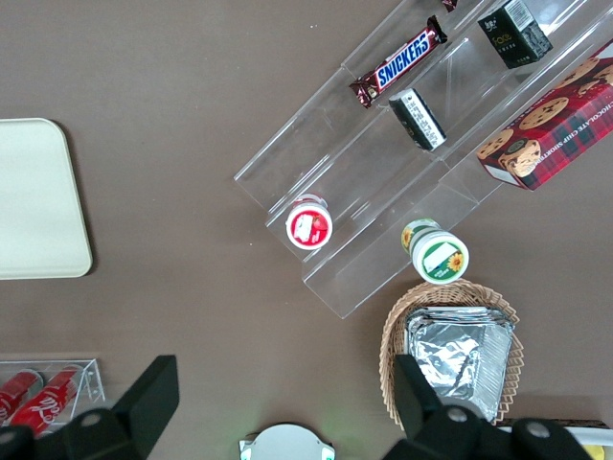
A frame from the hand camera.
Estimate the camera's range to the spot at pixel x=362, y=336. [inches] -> 25.6 in
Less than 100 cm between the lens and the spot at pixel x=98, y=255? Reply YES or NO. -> YES
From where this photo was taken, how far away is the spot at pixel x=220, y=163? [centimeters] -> 57.1 cm
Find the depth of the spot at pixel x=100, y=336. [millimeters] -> 659 mm
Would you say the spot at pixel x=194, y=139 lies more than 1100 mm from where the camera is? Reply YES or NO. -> NO
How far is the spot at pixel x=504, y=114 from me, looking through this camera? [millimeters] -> 495 mm
